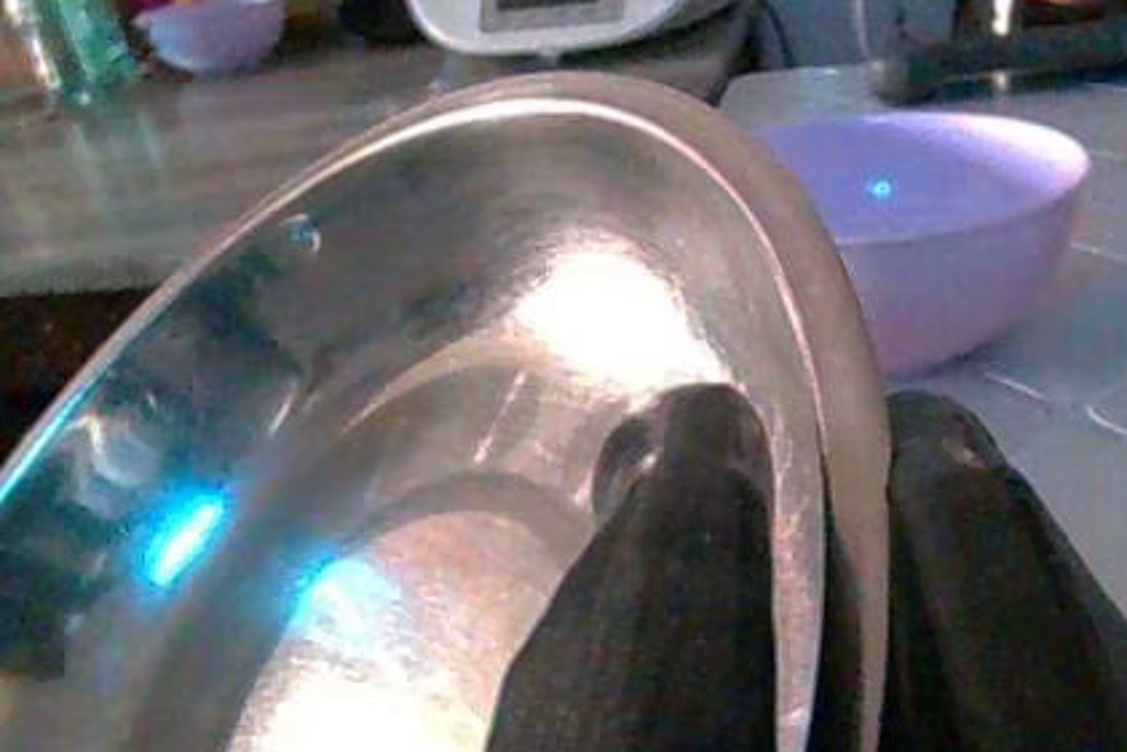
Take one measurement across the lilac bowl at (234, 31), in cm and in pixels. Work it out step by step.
Real size ≈ 11.9 cm
Opposite edges: (154, 47), (283, 22)
Size in pixels = √((283 − 154)² + (47 − 22)²) = 131 px
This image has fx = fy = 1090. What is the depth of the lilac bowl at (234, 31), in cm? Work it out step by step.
Distance from the camera = focal length × real size ÷ size in pixels = 1090 × 11.9 ÷ 131 = 99.0 cm
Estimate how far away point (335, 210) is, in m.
0.168
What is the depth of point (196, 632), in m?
0.176
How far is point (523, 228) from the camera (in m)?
0.160
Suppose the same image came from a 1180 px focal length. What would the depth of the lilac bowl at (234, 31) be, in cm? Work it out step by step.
Distance from the camera = focal length × real size ÷ size in pixels = 1180 × 11.9 ÷ 131 = 107.2 cm
